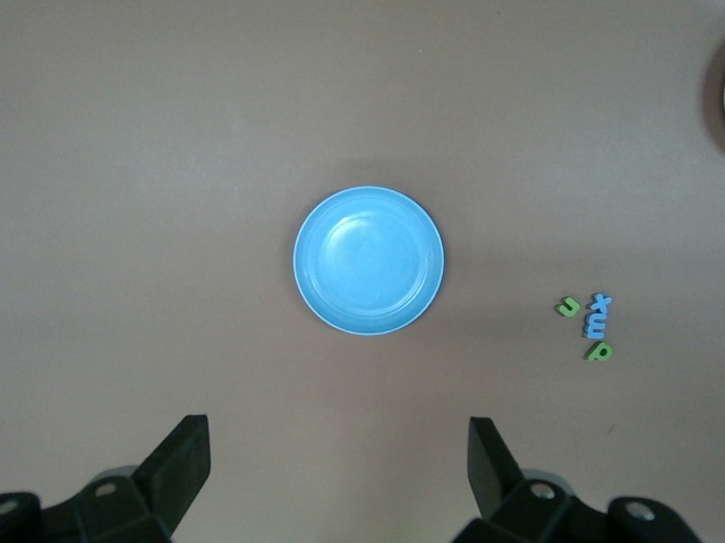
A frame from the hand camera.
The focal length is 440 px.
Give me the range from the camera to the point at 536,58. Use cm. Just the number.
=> 56.8
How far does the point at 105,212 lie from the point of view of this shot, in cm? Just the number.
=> 59.9
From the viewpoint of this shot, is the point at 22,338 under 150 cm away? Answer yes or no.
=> Yes
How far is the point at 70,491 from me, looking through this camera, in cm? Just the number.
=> 66.2
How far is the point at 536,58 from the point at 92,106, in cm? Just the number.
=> 58.9
